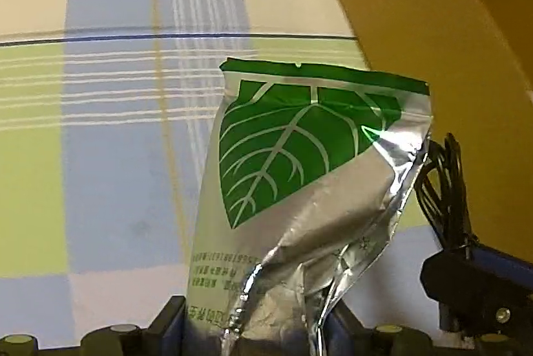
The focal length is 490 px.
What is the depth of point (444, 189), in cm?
18.5
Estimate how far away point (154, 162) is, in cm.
30.3
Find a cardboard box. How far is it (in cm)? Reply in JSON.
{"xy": [463, 6], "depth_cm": 27.0}
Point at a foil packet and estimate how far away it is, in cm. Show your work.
Pixel: (316, 153)
Opposite edges: (193, 241), (366, 268)
Size in the image = sqrt((366 - 193)^2 + (268 - 241)^2) = 175 px
Real size ≈ 4.9 cm
Distance from the camera = focal length * real size / size in the image = 490 * 4.9 / 175 = 13.7 cm
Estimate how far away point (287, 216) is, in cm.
13.0
